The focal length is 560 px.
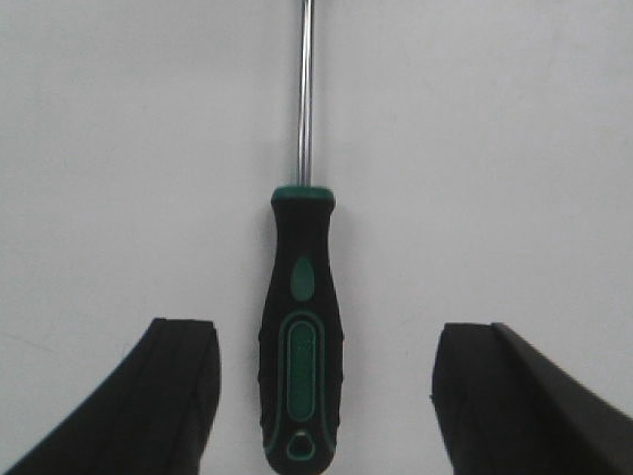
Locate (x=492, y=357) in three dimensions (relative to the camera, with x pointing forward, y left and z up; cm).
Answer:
(10.0, -3.1, -2.1)

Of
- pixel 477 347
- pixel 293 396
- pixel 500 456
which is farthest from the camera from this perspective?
pixel 293 396

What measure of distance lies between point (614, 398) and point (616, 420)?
179mm

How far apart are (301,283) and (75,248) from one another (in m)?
0.092

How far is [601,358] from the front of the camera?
22.9 cm

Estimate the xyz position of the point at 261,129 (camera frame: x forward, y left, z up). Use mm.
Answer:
(235, 23, 45)

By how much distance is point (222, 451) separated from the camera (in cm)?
23.4

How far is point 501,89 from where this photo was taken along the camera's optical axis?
0.234 metres

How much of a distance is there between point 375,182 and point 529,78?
0.260 ft

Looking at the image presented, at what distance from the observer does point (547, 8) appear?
0.236 m

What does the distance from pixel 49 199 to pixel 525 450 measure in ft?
0.690

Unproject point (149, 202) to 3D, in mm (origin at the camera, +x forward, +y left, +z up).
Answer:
(232, 68, 15)

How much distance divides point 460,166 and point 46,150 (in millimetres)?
170

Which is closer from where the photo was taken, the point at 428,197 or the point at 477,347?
the point at 477,347

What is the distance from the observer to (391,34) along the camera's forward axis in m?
0.235

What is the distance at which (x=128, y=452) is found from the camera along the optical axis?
3.04 inches

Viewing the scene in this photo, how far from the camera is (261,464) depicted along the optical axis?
9.29 inches

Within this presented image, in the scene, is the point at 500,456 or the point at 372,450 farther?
the point at 372,450

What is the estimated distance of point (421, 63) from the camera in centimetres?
23.4

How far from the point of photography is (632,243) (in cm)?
23.2

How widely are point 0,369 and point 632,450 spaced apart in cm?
23.1

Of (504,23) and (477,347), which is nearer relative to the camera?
(477,347)

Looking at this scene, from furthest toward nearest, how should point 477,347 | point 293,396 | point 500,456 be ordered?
1. point 293,396
2. point 477,347
3. point 500,456
